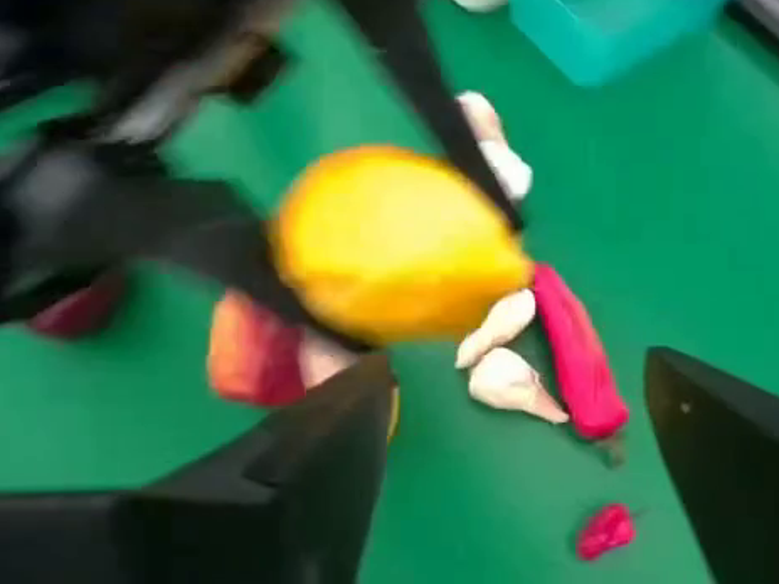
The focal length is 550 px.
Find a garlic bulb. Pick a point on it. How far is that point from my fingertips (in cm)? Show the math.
Where the fingertips would meet: at (515, 371), depth ≈ 10.9 cm
Garlic bulb: at (503, 382), depth ≈ 34.0 cm
Ahead = object depth - fingertip depth = 34.0 - 10.9 = 23.1 cm
Right of the fingertips ≈ 1.5 cm
Down from the fingertips ≈ 4.7 cm
Distance = √(ahead² + right² + down²) = √(23.1² + 1.5² + 4.7²) = 23.6 cm
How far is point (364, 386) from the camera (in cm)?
8.6
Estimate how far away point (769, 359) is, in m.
0.380
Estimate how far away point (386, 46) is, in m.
0.130
